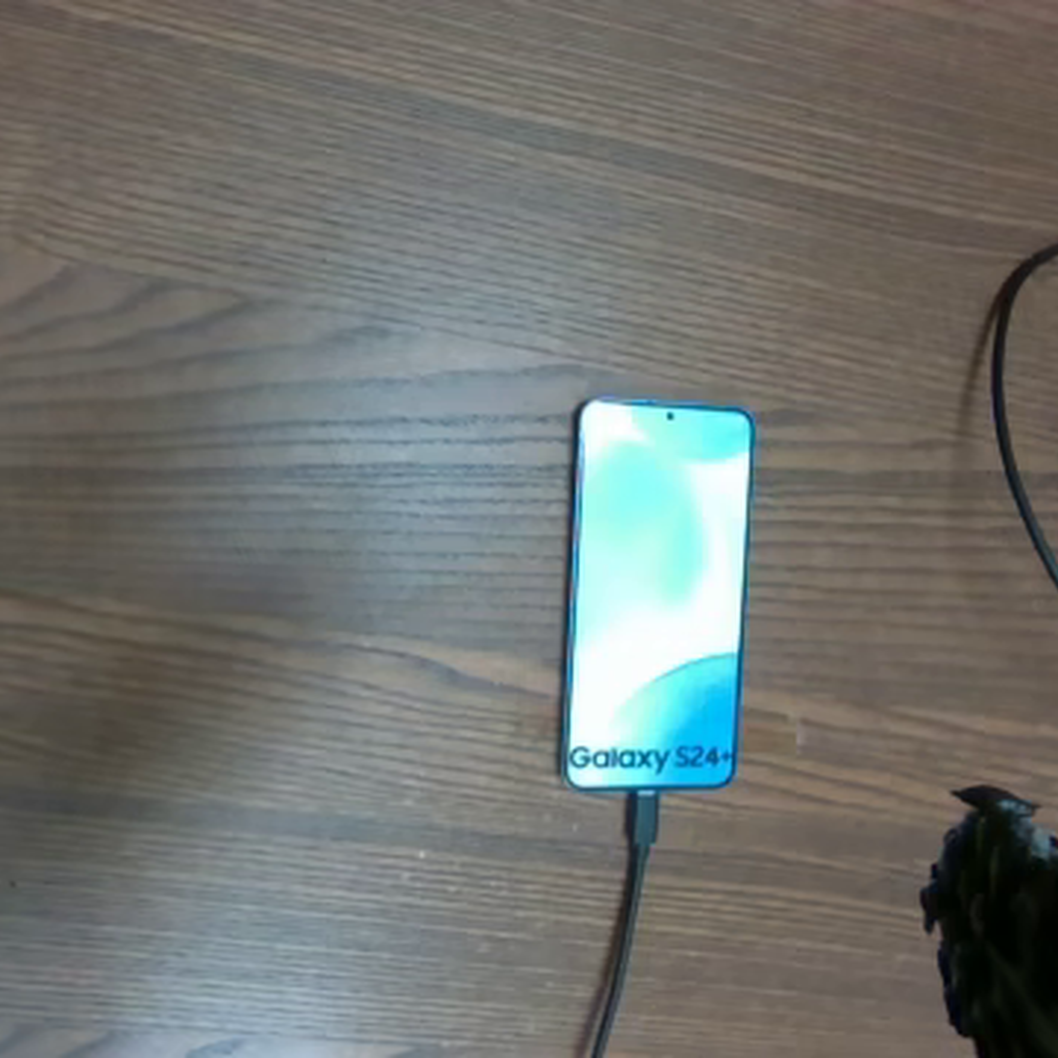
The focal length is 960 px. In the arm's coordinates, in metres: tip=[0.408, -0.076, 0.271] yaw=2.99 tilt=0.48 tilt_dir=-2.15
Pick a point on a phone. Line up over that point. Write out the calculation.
Phone: at (665, 454)
Going straight down, the gripper lands at: (266, 601)
Offset right in the picture ≈ 0.157 m
Offset up in the picture ≈ 0.059 m
Picture right, in the arm's axes = (cos(yaw), sin(yaw)) = (cos(2.99), sin(2.99)) = (-0.989, 0.151)
Picture up, in the arm's axes = (-sin(yaw), cos(yaw)) = (-0.151, -0.989)
Move = offset right × picture right + offset up × picture up = 0.157 × (-0.989, 0.151) + 0.059 × (-0.151, -0.989) = (-0.164, -0.035) m
New position = tip + move = (0.408, -0.076) + (-0.164, -0.035) = (0.244, -0.111) m
Length of the move = √((-0.164)² + (-0.035)²) = 0.168 m
Lined up to begin with (within 0.02 m)? 0.168 ≥ 0.02, so no
